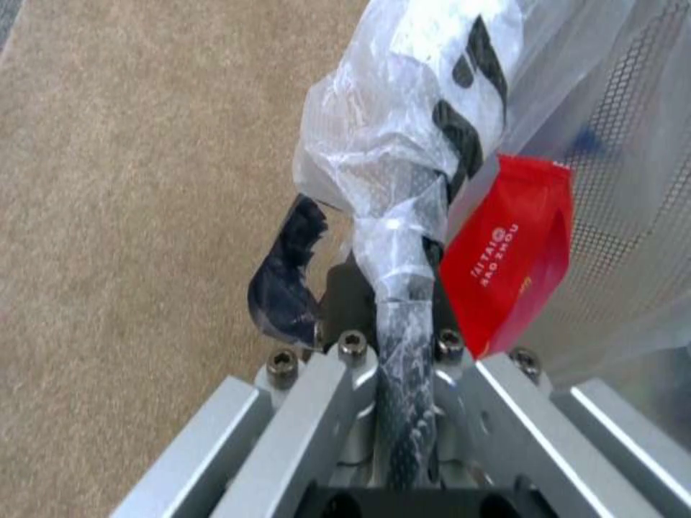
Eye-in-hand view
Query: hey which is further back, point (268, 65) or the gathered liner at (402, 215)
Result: Point (268, 65), I'd say.
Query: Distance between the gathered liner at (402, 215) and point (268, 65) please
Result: 43.3 cm or so.
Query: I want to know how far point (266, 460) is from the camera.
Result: The camera is 6.6 cm from point (266, 460).
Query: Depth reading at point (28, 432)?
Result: 32.0 cm, roughly.
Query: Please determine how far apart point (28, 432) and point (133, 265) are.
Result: The distance is about 14.3 cm.
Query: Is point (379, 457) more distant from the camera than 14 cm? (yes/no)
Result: No
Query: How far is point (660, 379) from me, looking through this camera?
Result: About 19.7 cm from the camera.
